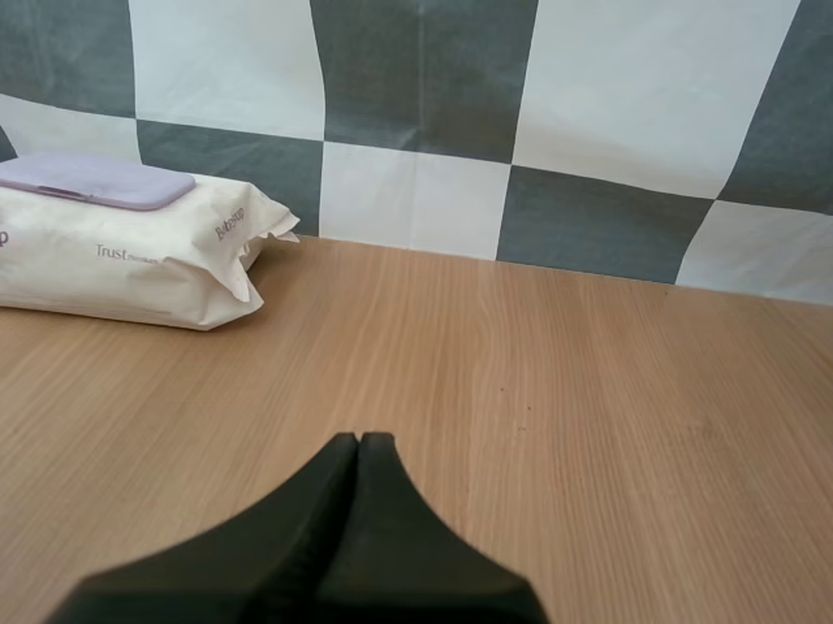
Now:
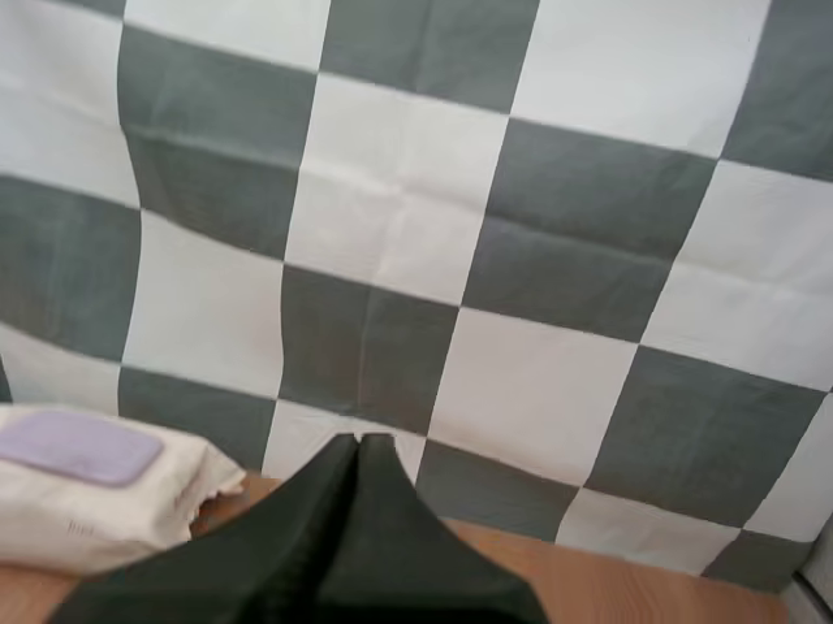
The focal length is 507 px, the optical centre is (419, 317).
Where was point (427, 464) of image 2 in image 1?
[514, 200]
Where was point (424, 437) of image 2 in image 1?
[508, 165]
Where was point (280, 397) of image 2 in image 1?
[327, 138]
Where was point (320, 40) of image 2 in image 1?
out of view
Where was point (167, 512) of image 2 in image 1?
[210, 239]
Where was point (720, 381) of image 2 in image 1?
out of view
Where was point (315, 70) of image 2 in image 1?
out of view
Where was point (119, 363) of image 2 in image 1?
[133, 117]
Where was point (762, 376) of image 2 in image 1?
out of view
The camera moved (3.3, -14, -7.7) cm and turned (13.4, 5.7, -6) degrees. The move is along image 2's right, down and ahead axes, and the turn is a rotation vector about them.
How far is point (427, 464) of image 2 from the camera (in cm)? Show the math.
In image 1: (514, 200)
Lens distortion: small
With the camera's turn undone = (514, 200) rotated by (-13.4, -5.7, 6) degrees = (466, 329)
Disparity in y = 329 - 464 = -135 px
Pixels from centre = 329 - 317 = 12 px
Depth = (focal length * move down - pixels from centre * move ahead) / disparity = (507 * (-14) - 12 * (-7.7)) / (-135) = (-7098 - (-92.4)) / (-135) = -7005.6 / (-135) = 51.9 cm
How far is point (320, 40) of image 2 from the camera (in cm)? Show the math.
In image 1: out of view, so can't triangulate
Depth by eye: about 37.1 cm
